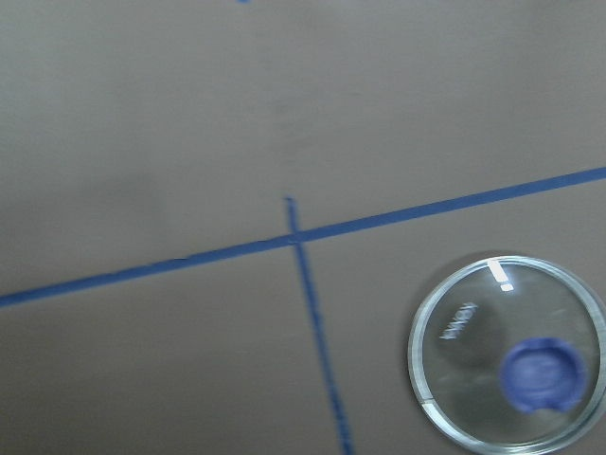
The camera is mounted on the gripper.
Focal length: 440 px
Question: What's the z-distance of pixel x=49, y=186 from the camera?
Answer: It's roughly 38.7 cm from the lens.

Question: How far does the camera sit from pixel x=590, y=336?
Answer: Depth: 37.9 cm.

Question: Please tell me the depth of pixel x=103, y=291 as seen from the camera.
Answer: Roughly 38.8 cm.

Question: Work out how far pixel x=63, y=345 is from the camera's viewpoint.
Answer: That's 38.9 cm.

